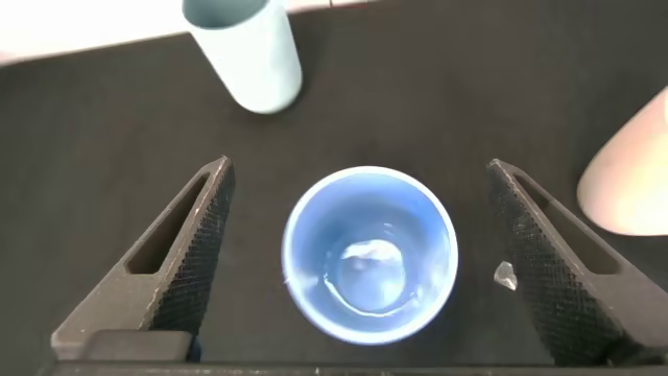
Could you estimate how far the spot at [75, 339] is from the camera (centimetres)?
Approx. 6.3cm
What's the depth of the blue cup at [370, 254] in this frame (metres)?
Approx. 0.238m
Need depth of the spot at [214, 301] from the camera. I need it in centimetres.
Approx. 25.6cm
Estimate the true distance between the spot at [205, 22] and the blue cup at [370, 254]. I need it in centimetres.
Approx. 22.0cm
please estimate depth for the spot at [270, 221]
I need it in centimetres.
Approx. 27.2cm
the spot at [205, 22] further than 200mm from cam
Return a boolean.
True
